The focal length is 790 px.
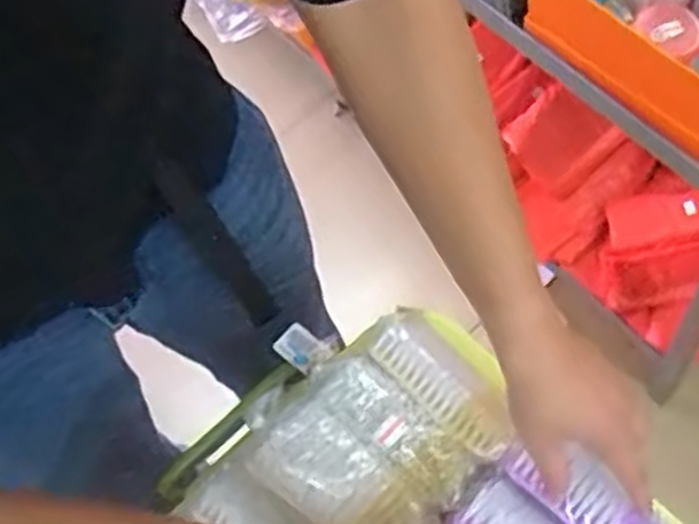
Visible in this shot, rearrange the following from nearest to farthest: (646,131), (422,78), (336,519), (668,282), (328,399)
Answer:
(422,78)
(336,519)
(328,399)
(646,131)
(668,282)

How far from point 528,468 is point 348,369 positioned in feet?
0.534

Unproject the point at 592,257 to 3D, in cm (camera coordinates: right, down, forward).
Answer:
(39.3, -0.7, 122.8)

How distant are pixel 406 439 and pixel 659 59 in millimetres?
384

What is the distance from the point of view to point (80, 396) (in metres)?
0.737

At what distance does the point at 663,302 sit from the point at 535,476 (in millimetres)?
665

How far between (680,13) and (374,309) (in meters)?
1.209

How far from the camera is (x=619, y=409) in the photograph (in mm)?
542

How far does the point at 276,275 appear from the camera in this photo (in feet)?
2.552

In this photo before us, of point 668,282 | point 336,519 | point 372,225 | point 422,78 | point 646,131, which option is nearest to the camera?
point 422,78

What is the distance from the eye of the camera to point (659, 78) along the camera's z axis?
65.7 cm

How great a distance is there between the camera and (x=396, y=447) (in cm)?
60.2

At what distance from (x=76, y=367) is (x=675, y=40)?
0.591 m

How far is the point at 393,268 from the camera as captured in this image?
5.954ft

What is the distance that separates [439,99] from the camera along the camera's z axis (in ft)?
1.490

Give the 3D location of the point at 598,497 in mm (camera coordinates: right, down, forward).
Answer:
(182, 175, 558)

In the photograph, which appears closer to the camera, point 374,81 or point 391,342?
point 374,81

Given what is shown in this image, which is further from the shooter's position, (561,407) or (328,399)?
(328,399)

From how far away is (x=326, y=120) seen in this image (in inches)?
69.61

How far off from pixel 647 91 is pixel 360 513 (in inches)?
17.29

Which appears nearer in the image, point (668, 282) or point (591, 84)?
point (591, 84)

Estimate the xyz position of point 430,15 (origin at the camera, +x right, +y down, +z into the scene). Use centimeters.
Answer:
(4.7, -13.8, 44.4)

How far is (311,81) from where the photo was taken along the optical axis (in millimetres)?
1758
